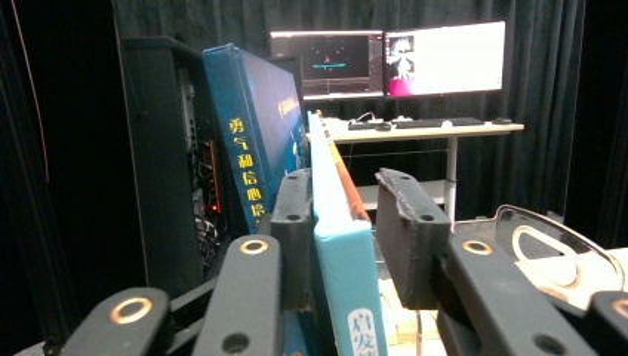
what depth is the spot at (255, 101) at
In centimeters, please. Roughly is fine. Leave out the unit.
9
Which of the spot at (608, 125) and the dark blue book at (255, 140) is the camera farther from?
spot at (608, 125)
Estimate, in the real 3D scene, the distance from the light-blue-spined picture book at (344, 267) to the dark blue book at (255, 140). In centimeters, please. Roughly is fine. Leave out the unit.
4
What is the depth value of the spot at (185, 236) (centimeters)? Roughly is fine. Leave out the unit.
138
How far does the light-blue-spined picture book at (344, 267) lie from the point of view of this shot (centimeters)? Roughly is fine. Leave out the unit.
7
Of the two, the spot at (125, 304) and the spot at (353, 134), which one is farther back?
spot at (353, 134)
